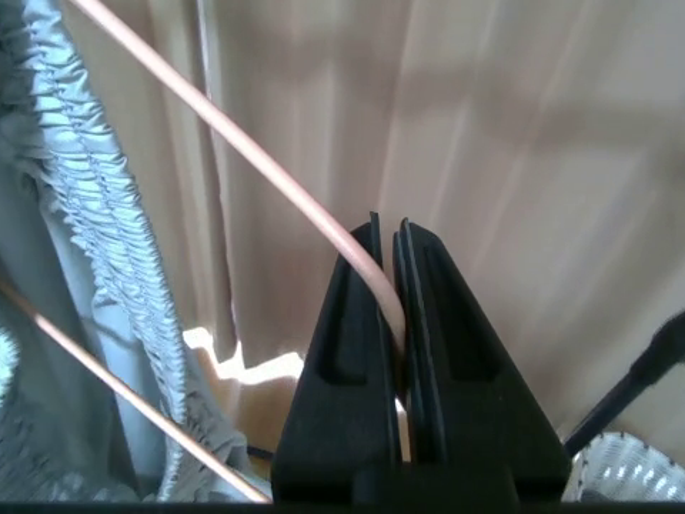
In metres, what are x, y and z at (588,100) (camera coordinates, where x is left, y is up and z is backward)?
(-0.290, 0.184, -0.532)

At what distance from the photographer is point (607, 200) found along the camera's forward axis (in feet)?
2.022

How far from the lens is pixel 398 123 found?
2.002ft

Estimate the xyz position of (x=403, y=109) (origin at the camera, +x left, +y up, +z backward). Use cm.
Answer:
(-7.9, 19.1, -59.5)

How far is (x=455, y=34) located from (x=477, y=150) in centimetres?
15.4

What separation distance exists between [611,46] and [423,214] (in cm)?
32.3

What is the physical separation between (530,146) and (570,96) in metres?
0.077

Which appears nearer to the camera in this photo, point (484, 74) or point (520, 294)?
point (484, 74)

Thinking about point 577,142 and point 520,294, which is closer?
point 577,142

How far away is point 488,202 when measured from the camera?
0.666 metres

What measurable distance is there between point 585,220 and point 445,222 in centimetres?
19.7

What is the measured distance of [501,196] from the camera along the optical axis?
65.6 centimetres

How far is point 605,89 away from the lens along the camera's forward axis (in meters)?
0.517

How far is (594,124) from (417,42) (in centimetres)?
23.8

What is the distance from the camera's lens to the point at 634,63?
1.608 feet

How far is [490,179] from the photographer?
63.9 cm

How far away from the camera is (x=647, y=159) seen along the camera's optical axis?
0.564m

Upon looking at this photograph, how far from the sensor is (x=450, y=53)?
20.87 inches

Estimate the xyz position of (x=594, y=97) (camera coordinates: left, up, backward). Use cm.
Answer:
(-29.4, 18.6, -52.7)

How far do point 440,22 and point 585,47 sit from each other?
0.161 metres

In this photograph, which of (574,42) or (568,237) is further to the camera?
(568,237)
